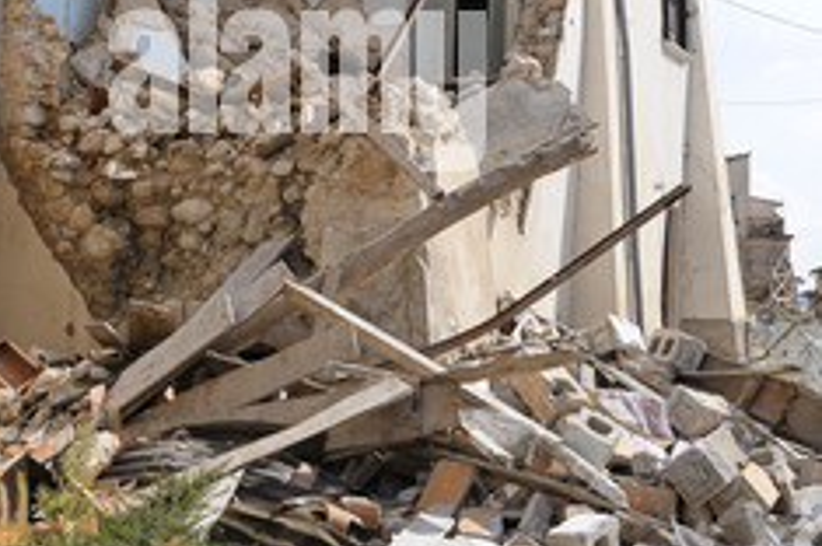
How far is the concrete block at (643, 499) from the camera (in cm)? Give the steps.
Endpoints: (619, 485), (676, 502)
Real size ≈ 36.2 cm
Size in pixels = √((676 - 619)² + (502 - 485)²) = 59 px
Focal length ≈ 1380 px
Depth = focal length · real size / size in pixels = 1380 · 36.2 / 59 = 846.7 cm
